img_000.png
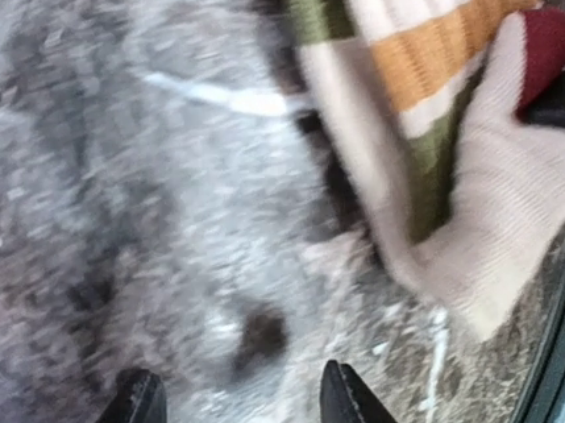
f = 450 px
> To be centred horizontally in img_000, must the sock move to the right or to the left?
left
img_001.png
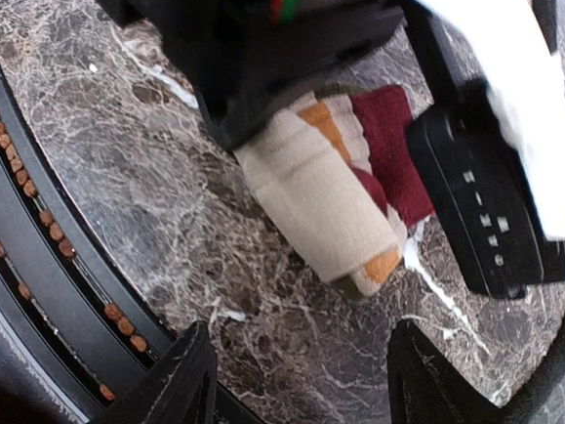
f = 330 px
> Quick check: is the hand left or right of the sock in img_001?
left
